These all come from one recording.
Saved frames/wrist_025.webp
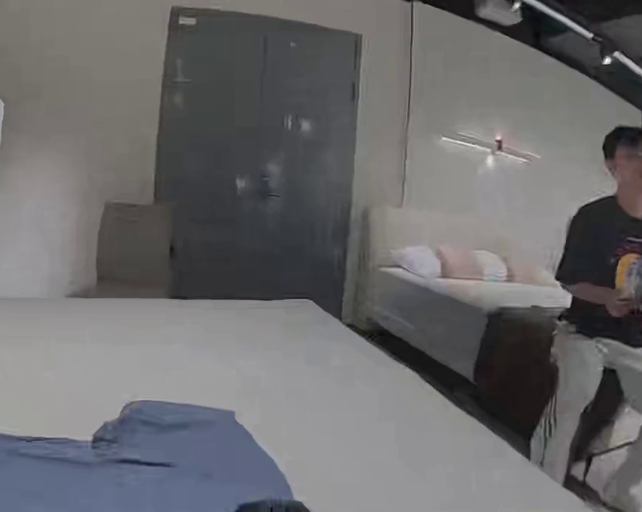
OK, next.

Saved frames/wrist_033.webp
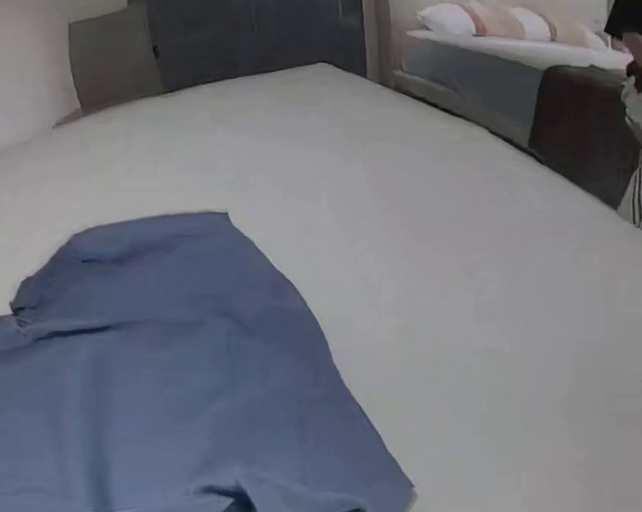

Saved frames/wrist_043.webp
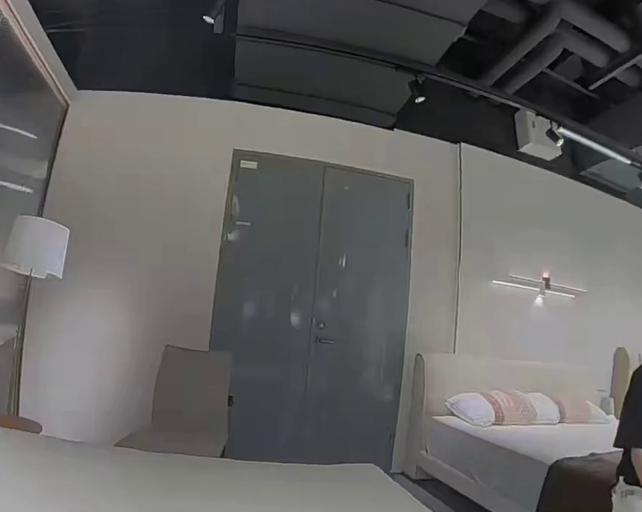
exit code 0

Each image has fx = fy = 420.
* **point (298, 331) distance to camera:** 9.8 feet
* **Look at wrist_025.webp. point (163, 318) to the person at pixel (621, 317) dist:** 4.8 feet
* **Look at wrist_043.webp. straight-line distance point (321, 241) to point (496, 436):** 5.9 feet
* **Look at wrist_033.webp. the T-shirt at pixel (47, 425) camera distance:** 0.7 feet
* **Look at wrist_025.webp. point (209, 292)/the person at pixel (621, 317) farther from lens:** point (209, 292)
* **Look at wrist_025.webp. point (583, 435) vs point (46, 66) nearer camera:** point (583, 435)
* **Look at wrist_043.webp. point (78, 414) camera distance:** 8.1 feet
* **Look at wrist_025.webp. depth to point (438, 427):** 2.0 feet
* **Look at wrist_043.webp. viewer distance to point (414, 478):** 9.1 feet
